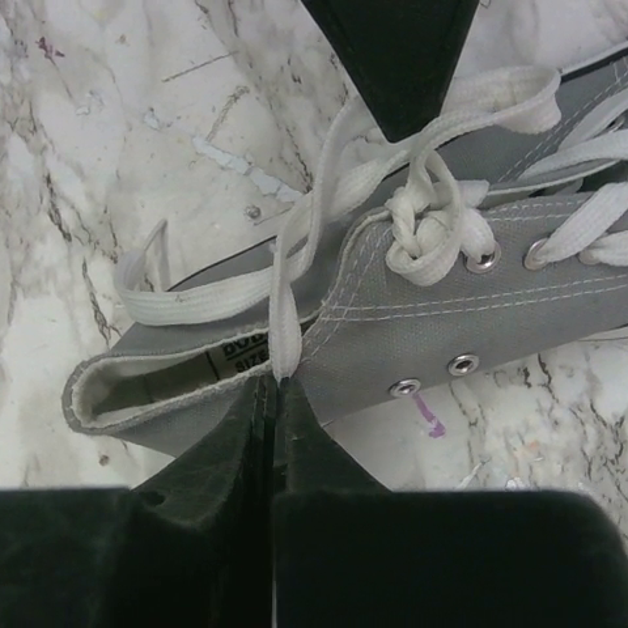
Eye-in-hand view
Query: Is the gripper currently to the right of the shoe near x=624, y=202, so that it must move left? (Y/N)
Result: N
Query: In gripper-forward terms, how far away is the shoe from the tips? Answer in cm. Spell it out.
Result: three centimetres
